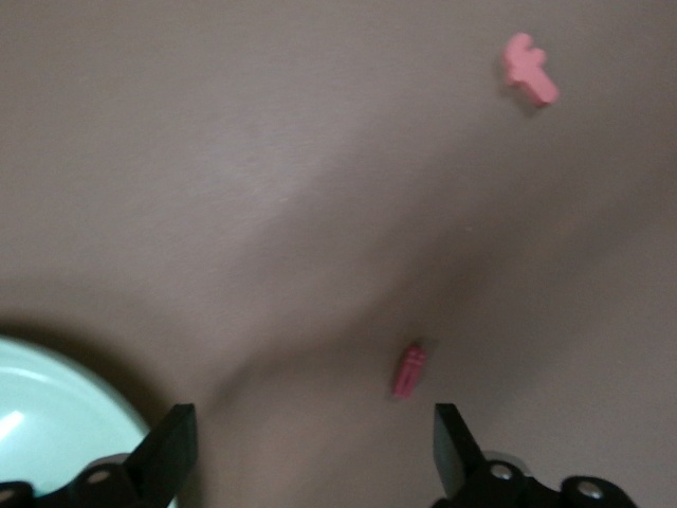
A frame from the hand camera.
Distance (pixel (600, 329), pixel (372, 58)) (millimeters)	179
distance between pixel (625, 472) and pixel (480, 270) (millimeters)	143
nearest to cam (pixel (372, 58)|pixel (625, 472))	pixel (372, 58)
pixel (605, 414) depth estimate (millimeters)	219
